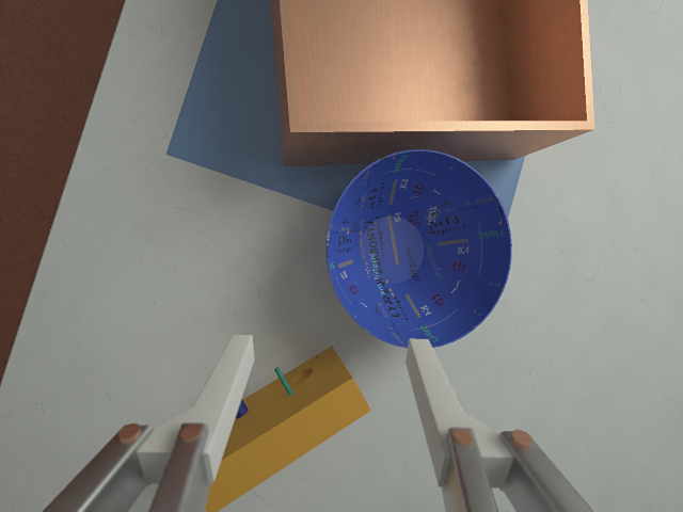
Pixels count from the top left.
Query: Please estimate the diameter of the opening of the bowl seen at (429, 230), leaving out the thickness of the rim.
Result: roughly 18.0 centimeters
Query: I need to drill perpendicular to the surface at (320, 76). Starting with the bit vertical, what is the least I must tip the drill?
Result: roughly 0°
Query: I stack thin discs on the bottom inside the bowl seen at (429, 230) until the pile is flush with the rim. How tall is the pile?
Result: roughly 8.4 centimeters
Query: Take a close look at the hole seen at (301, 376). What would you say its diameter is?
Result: roughly 2.6 centimeters
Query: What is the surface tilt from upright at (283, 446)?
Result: roughly 90°
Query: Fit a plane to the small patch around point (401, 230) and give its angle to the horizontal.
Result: roughly 0°
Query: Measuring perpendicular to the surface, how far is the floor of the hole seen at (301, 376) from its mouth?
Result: roughly 0.6 centimeters
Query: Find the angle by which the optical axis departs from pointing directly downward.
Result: roughly 12°
